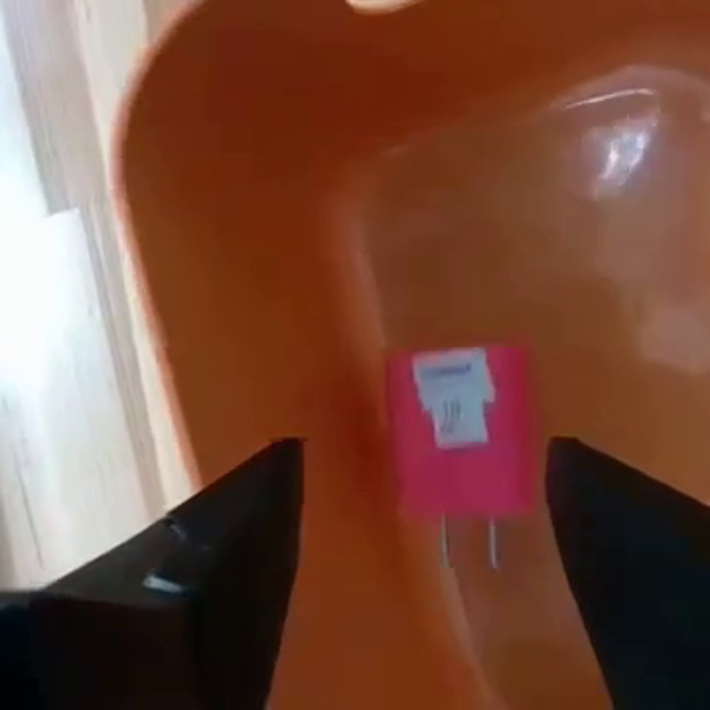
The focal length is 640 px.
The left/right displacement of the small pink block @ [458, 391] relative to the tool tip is 8 millimetres right.
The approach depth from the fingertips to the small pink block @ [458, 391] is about 41 millimetres.
